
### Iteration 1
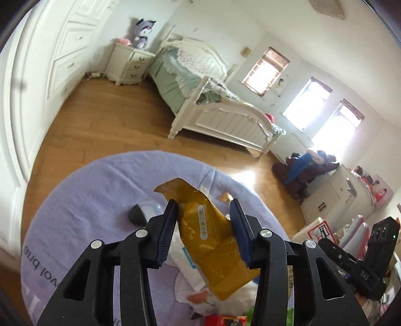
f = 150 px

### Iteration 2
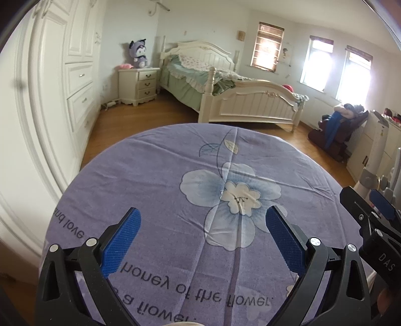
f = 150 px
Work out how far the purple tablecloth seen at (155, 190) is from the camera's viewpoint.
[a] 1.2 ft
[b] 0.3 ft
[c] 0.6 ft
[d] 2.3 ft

c

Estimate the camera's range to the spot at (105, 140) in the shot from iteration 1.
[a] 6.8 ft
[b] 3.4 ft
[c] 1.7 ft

b

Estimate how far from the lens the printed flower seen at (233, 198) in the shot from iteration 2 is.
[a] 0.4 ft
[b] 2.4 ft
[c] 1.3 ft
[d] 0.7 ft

d

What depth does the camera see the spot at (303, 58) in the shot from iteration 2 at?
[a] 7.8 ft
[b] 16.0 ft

a

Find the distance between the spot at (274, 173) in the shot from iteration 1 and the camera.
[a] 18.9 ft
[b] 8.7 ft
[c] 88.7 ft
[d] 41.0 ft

b

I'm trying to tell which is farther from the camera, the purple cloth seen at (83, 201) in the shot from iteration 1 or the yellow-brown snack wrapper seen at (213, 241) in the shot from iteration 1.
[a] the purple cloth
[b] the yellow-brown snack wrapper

a

